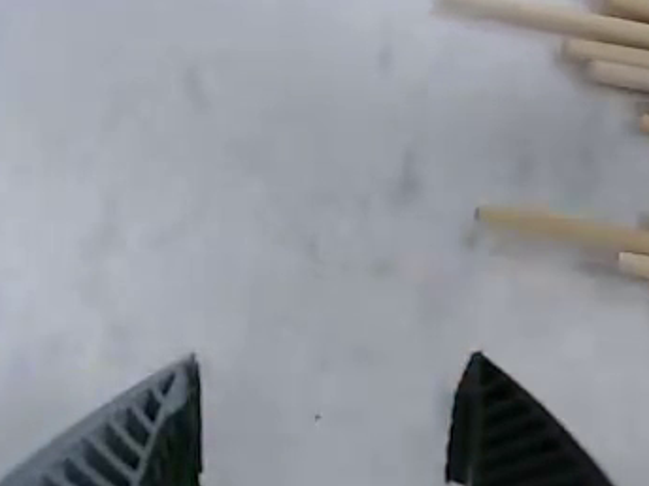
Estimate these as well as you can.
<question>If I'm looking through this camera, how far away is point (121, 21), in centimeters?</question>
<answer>Looks like 21 cm.</answer>
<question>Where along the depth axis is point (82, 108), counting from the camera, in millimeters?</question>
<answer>Approximately 206 mm.</answer>
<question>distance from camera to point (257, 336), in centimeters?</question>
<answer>It's roughly 18 cm from the lens.</answer>
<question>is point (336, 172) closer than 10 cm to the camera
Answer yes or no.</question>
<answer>No</answer>
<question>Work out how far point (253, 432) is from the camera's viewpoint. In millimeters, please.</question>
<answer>Roughly 177 mm.</answer>
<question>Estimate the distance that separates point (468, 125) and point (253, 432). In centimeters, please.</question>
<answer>Around 8 cm, point to point.</answer>
